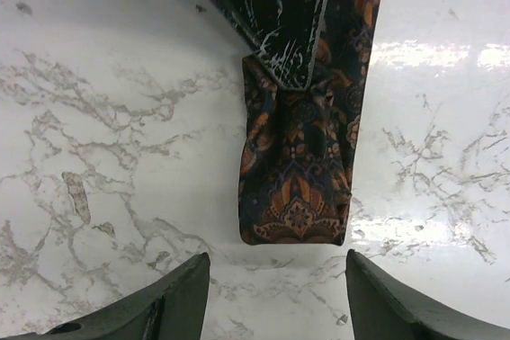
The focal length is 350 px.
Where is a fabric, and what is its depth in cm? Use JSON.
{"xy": [296, 173], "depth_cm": 14.0}
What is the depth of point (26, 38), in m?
0.160
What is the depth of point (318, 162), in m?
0.139
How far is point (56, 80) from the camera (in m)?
0.163
